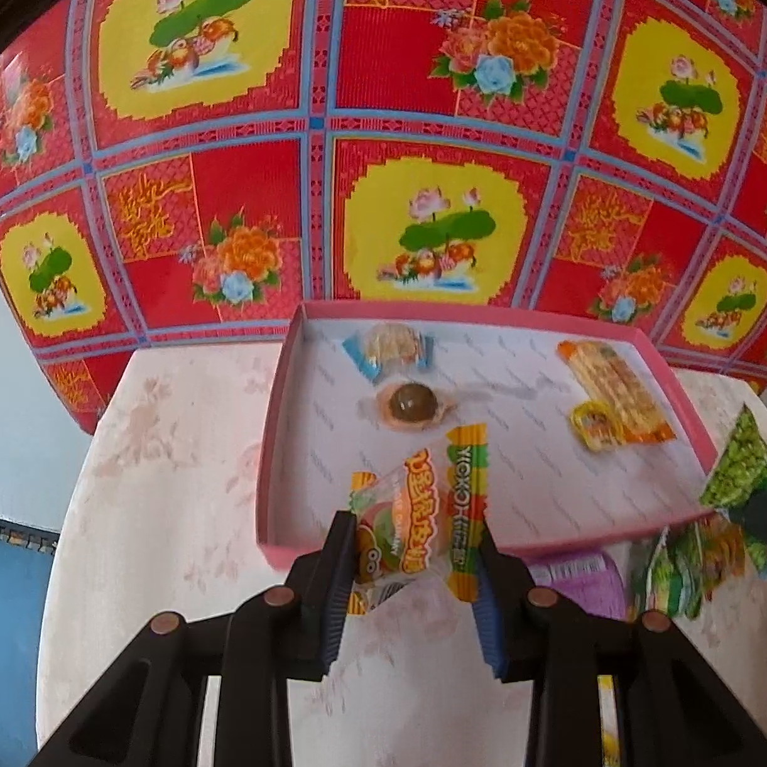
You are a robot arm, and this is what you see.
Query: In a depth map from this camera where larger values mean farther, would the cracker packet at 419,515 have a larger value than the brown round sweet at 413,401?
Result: no
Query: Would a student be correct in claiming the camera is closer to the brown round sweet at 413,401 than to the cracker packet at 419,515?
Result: no
